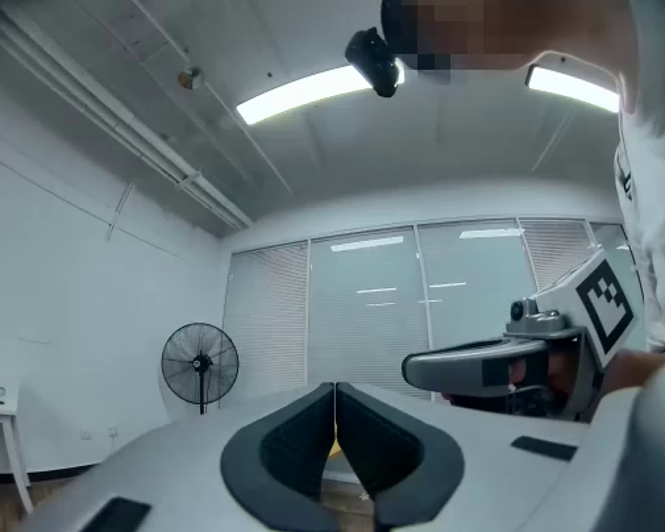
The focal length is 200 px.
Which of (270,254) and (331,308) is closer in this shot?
(331,308)

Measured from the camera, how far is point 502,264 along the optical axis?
1635mm

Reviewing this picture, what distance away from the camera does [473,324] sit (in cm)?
153.7

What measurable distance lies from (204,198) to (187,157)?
0.50 meters

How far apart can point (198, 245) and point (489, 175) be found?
374.5 cm

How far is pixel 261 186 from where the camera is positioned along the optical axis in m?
2.85

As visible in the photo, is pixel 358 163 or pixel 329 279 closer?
pixel 329 279

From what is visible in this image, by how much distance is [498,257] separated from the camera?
1667 mm

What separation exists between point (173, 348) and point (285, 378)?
1239 millimetres

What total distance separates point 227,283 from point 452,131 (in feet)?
11.65

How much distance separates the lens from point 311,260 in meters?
2.19

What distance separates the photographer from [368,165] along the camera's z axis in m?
2.46

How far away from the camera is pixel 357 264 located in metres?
2.03

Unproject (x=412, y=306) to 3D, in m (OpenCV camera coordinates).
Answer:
(0.743, 0.360, 1.734)

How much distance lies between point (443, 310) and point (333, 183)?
6.371ft

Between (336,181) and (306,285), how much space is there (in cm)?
139.2

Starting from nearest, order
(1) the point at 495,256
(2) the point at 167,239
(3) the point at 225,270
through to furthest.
(1) the point at 495,256 → (2) the point at 167,239 → (3) the point at 225,270

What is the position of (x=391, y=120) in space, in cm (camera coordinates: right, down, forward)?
(71.5, -181.7, 217.9)

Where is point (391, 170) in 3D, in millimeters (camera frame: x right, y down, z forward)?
(721, -1192, 2336)

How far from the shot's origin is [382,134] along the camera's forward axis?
2365 millimetres

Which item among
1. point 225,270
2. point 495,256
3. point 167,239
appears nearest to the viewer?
point 495,256

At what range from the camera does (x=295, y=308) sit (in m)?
2.04

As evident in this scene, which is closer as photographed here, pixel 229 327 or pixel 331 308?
pixel 331 308
